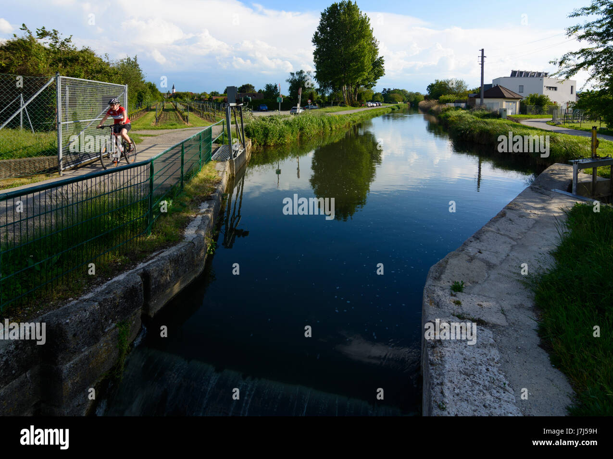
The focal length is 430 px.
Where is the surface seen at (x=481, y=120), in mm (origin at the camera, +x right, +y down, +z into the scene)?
(12070, -7531, 29720)

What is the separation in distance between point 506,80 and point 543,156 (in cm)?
6557

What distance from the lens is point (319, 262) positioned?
24.5 ft

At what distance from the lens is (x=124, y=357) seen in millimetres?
4592

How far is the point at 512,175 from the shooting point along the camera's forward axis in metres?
16.4

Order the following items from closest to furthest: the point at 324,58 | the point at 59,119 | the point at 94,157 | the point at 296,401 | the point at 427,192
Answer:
1. the point at 296,401
2. the point at 59,119
3. the point at 94,157
4. the point at 427,192
5. the point at 324,58

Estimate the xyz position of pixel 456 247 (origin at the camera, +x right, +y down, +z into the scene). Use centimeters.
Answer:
(285, 34, 818)

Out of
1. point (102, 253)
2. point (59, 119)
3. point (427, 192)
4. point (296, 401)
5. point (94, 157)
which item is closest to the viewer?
point (296, 401)

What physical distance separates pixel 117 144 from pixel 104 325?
721 cm

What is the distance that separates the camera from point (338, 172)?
16.1 m

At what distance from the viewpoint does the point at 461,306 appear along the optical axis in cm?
447

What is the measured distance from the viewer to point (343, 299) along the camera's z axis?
6158mm

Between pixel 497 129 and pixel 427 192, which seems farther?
pixel 497 129

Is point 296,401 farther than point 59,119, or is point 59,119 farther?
point 59,119

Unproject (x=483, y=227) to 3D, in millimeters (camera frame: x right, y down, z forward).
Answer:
(2982, -29, 7243)

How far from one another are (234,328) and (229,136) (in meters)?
8.15

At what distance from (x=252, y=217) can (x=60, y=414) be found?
270 inches

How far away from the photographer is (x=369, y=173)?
1619 centimetres

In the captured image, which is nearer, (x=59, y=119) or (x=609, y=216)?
(x=609, y=216)

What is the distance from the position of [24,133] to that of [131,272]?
30.7 ft

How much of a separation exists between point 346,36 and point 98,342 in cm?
6515

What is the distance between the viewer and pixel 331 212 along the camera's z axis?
10.6 meters

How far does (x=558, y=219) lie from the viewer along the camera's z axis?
7.60 m
